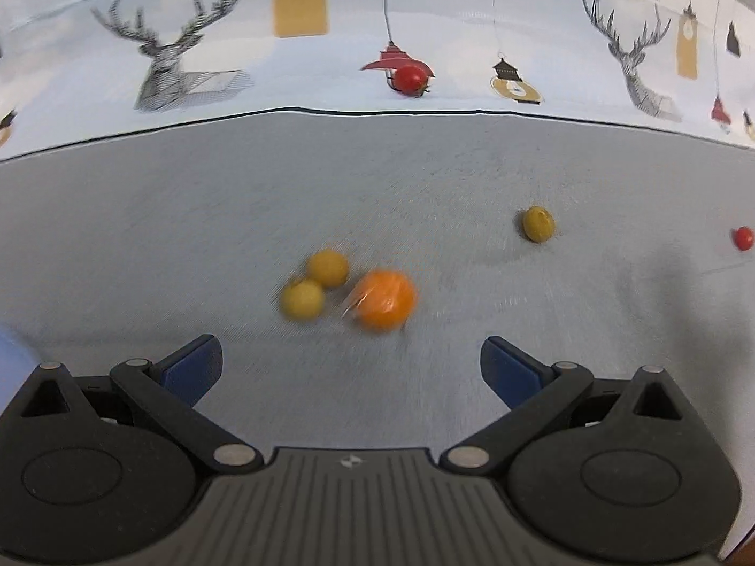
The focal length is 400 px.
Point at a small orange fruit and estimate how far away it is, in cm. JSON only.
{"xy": [384, 295], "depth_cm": 22.2}
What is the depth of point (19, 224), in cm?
25.3
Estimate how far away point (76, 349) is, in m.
0.209
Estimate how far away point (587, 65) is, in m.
0.410
